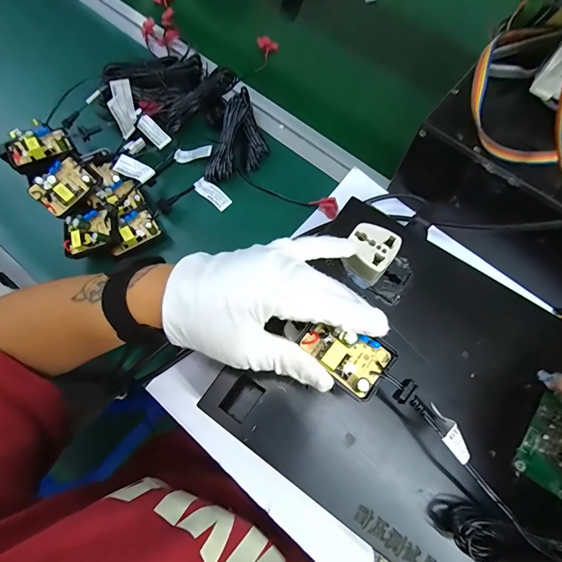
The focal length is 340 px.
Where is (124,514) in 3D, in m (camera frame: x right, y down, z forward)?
(-0.102, 0.152, 0.223)

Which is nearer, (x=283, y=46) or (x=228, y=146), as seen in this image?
(x=228, y=146)

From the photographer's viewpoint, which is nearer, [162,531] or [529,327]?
[162,531]

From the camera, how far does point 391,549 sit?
23.3cm

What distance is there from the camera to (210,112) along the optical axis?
0.394 m

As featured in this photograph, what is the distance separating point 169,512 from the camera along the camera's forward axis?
239 mm

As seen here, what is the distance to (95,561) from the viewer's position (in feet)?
0.623

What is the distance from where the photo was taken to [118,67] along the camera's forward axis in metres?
0.417

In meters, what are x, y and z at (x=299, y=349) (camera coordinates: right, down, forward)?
(0.011, 0.043, 0.214)

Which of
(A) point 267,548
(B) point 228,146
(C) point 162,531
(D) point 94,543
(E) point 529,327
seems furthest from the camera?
(E) point 529,327

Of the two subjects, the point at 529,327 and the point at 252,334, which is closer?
the point at 252,334

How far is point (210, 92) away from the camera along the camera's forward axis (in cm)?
37.9

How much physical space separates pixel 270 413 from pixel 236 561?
103 millimetres

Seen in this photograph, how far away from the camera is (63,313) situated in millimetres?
244

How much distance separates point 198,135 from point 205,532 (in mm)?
388

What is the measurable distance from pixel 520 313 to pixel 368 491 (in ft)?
1.313

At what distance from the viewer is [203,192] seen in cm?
38.4

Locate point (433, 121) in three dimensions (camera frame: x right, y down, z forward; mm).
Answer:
(129, -134, 289)

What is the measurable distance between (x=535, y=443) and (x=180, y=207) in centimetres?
38.5

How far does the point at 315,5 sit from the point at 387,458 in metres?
0.600

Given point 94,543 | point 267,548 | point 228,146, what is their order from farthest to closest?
point 228,146 > point 267,548 > point 94,543

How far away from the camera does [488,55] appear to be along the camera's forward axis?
28.2cm

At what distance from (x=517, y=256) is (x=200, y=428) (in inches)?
13.74
